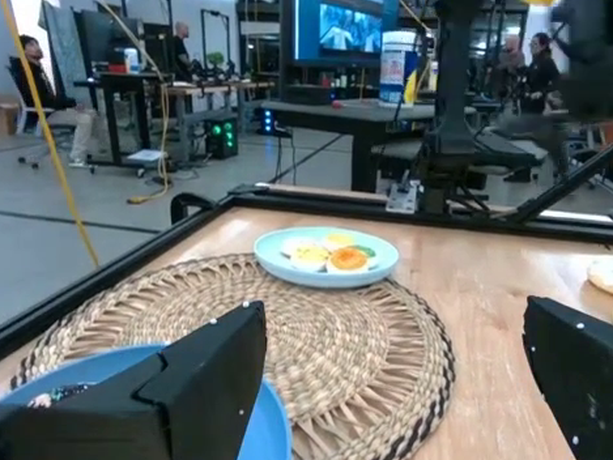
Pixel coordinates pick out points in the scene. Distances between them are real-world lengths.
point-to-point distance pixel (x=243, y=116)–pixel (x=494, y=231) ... 5280 millimeters
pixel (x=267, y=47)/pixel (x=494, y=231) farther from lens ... pixel (x=267, y=47)
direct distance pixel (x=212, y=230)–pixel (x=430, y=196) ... 368 millimeters
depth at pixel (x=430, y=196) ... 721 millimeters
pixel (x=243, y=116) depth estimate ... 5631 millimeters
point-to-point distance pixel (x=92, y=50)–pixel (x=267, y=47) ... 2071 millimeters
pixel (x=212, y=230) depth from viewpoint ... 676 millimeters
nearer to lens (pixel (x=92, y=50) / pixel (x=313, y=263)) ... pixel (x=313, y=263)
